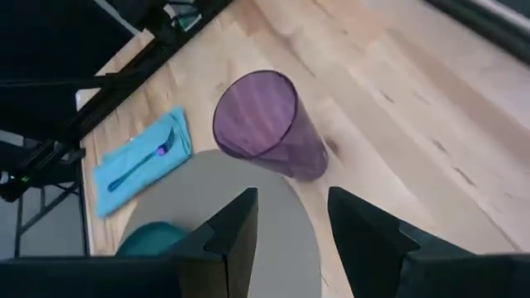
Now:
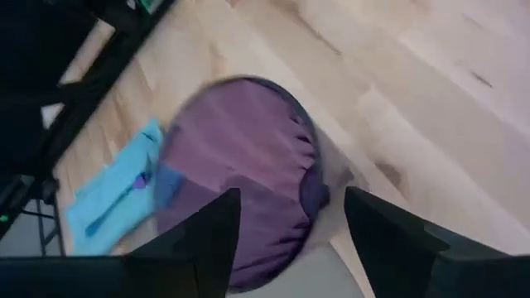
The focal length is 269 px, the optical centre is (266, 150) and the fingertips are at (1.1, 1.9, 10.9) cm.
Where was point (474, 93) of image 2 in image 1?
[385, 108]
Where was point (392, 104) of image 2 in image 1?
[340, 107]
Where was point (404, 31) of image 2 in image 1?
[351, 67]
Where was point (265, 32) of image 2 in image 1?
[268, 56]
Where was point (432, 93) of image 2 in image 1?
[362, 104]
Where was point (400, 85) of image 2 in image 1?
[346, 97]
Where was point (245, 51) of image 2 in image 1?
[253, 67]
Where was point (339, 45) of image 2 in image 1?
[314, 70]
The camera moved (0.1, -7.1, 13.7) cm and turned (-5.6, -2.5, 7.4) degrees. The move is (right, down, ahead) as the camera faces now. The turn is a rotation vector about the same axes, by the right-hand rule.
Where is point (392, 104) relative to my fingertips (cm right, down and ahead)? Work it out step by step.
Match in image 1: (340, 107)
Lens distortion: small
Corrected for the turn = (340, 107) rotated by (5.6, 2.5, -7.4) degrees = (346, 68)
Disparity in x = 346 - 392 = -46 px
Pixels from centre = 346 - 266 = 80 px
Depth = (focal length * move right - pixels from centre * move ahead) / disparity = (269 * 0.1 - 80 * 13.7) / (-46) = (26.9 - 1096) / (-46) = -1069.1 / (-46) = 23.2 cm
Right of the camera = (x - centre x) * depth / focal length = (392 - 266) * 23.2 / 269 = 10.9 cm
Down from the camera = (y - centre y) * depth / focal length = (104 - 150) * 23.2 / 269 = -4.0 cm
From the fingertips = (right, down, depth) - fingertips = (10.9, -4.0, 23.2) - (1.1, 1.9, 10.9) = (9.8, -5.9, 12.3) cm
Between the fingers? no
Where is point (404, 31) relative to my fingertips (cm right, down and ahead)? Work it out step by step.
Match in image 1: (351, 67)
Lens distortion: small
Corrected for the turn = (351, 67) rotated by (5.6, 2.5, -7.4) degrees = (354, 24)
Disparity in x = 354 - 404 = -50 px
Pixels from centre = 354 - 266 = 88 px
Depth = (focal length * move right - pixels from centre * move ahead) / disparity = (269 * 0.1 - 88 * 13.7) / (-50) = (26.9 - 1205.6) / (-50) = -1178.7 / (-50) = 23.6 cm
Right of the camera ~ 12.3 cm
Down from the camera ~ -10.5 cm
From the fingertips = (right, down, depth) - fingertips = (12.3, -10.5, 23.6) - (1.1, 1.9, 10.9) = (11.2, -12.4, 12.7) cm
Between the fingers? no
